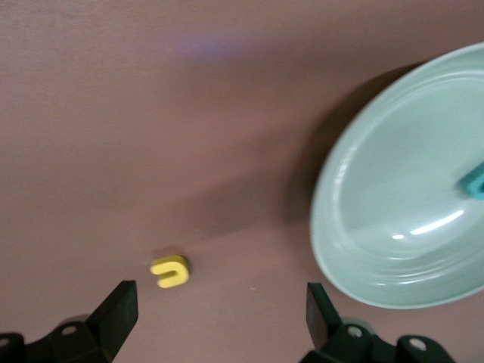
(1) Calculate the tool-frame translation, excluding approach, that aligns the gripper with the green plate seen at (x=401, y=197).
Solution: Right by 12.7 cm / up by 4.3 cm.
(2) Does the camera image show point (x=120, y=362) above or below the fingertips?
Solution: Below.
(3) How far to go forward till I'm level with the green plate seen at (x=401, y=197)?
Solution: 5.4 cm.
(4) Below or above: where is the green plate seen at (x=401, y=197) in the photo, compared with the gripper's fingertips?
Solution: Above.
